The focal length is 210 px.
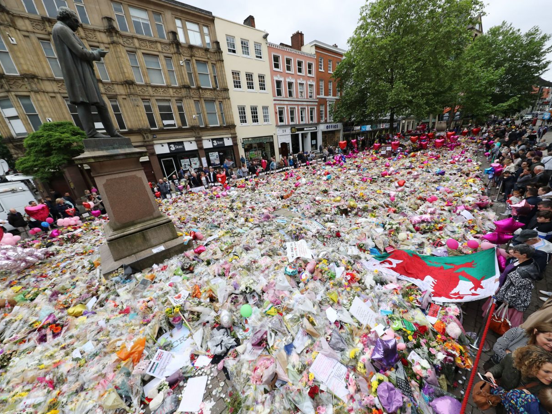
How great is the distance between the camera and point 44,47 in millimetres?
13111

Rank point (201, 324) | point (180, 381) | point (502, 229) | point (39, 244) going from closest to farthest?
point (180, 381) < point (201, 324) < point (502, 229) < point (39, 244)

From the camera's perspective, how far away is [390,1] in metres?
15.9

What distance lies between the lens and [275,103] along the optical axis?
73.4 ft

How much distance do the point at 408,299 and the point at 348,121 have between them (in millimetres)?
28091

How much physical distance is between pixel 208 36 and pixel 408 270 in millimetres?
22435

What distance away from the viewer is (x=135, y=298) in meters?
4.01

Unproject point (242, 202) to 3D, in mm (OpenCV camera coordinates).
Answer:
(-1382, -214, 8932)

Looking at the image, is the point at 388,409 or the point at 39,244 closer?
the point at 388,409

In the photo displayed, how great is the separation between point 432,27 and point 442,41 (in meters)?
1.36

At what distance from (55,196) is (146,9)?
564 inches

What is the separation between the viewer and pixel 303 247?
4.79 metres

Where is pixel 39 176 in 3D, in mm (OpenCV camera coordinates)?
(-12128, -1569, 11170)

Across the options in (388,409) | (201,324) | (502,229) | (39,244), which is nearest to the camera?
(388,409)

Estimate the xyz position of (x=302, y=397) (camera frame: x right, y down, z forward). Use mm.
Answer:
(310, 2152, 2357)

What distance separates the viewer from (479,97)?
23379 millimetres

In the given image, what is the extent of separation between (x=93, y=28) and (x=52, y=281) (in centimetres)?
1723

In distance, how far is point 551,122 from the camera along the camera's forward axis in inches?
1141

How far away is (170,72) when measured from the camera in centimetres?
1660

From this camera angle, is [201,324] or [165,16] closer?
[201,324]

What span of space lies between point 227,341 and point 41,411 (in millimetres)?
2062

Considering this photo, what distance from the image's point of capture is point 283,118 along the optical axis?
23512 millimetres

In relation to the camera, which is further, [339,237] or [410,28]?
[410,28]
